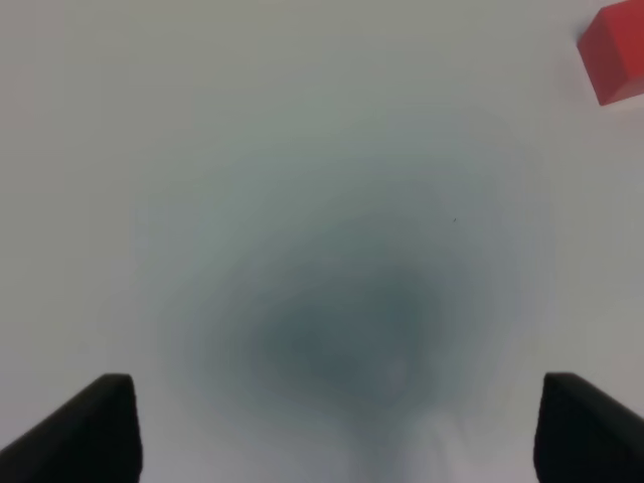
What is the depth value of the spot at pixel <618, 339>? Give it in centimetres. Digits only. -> 30.6
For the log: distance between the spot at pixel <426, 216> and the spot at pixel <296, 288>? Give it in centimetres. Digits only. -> 8.0
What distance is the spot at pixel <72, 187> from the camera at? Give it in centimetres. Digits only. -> 35.1
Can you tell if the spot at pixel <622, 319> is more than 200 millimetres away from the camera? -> yes
